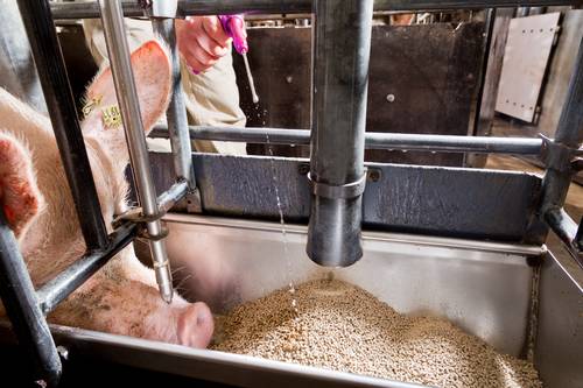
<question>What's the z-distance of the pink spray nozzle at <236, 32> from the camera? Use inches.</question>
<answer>29.9 inches</answer>
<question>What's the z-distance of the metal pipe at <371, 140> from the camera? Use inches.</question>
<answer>30.2 inches</answer>
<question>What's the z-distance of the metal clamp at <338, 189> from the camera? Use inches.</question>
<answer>24.6 inches</answer>
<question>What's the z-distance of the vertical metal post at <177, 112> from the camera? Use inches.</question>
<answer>30.2 inches</answer>
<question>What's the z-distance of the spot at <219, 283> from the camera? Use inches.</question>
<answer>36.5 inches</answer>
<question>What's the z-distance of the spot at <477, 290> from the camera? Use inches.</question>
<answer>31.4 inches</answer>
